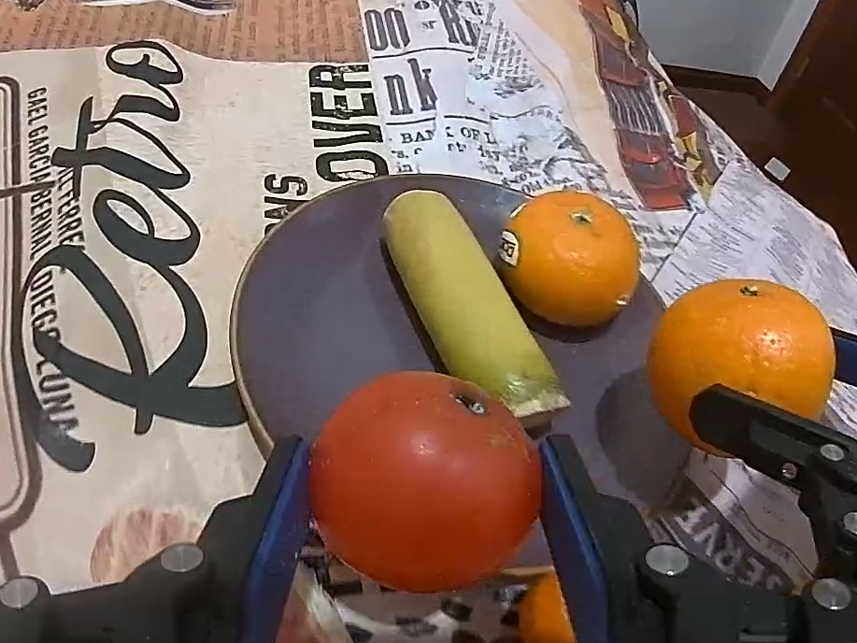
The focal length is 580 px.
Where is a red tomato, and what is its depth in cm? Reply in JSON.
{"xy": [423, 469], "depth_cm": 10.0}
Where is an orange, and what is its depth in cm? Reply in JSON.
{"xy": [761, 338], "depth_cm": 15.4}
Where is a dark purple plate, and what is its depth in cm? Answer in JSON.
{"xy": [320, 318], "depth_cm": 22.8}
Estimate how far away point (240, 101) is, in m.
0.327
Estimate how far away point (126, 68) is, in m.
0.307
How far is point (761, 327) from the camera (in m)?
0.156
